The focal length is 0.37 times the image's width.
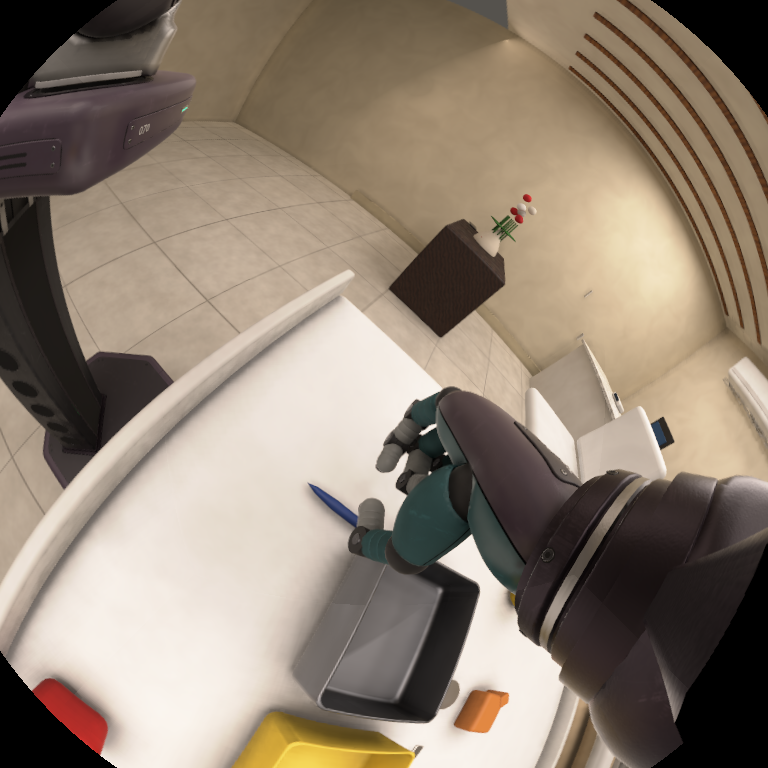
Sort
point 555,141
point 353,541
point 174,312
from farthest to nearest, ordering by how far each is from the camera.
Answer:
point 555,141, point 174,312, point 353,541

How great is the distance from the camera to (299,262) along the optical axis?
1765 mm

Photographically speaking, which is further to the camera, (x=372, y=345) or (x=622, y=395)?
(x=622, y=395)

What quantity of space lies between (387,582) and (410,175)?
3544mm

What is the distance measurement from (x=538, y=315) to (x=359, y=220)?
2.384m

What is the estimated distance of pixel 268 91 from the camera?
7.248ft

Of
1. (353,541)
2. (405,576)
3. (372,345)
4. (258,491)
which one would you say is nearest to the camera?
(353,541)

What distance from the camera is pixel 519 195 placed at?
2323 millimetres

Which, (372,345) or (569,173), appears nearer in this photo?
(372,345)

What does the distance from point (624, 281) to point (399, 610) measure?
3.769 meters

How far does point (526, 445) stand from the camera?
0.289 feet

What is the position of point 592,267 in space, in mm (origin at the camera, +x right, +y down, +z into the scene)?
(2380, -1330, 2410)

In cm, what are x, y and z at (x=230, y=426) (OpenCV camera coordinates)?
(-12.5, 3.5, 20.4)

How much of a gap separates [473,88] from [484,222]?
65.61 inches

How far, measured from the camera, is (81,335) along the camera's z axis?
69.3 centimetres

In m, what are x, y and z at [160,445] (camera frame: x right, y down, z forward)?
(-0.167, 0.046, 0.161)

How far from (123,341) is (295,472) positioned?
1.235 m

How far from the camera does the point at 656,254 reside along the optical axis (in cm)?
190.2

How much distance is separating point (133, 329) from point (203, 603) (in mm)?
1303

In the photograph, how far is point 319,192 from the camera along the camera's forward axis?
2586 mm

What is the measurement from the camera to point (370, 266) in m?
2.296

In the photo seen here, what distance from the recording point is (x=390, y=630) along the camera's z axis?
0.580ft

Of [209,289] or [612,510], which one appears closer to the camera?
[612,510]
